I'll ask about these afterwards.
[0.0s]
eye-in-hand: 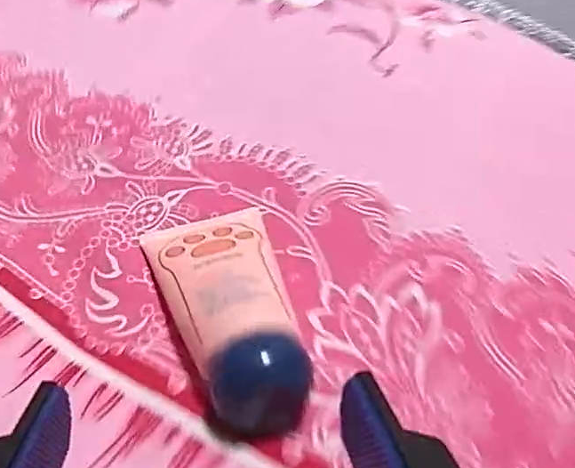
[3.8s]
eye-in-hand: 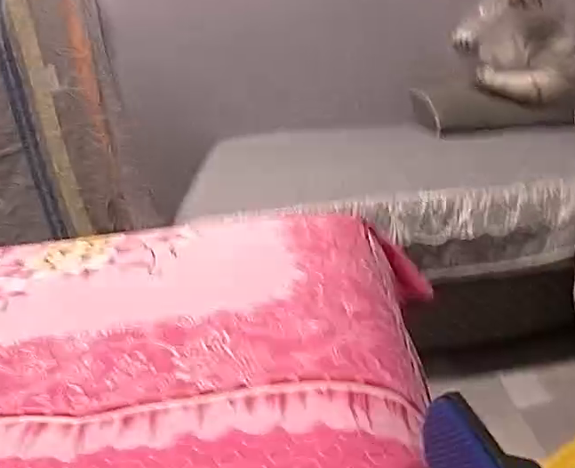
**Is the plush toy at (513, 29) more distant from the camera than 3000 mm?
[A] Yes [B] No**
B

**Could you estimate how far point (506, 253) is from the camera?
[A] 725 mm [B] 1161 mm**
B

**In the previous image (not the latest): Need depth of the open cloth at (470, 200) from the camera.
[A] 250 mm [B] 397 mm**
A

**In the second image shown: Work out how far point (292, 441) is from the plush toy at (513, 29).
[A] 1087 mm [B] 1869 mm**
B

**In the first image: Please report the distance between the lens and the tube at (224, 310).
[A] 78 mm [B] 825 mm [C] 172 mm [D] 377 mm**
C

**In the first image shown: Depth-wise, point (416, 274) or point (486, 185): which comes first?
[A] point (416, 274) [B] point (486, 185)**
A

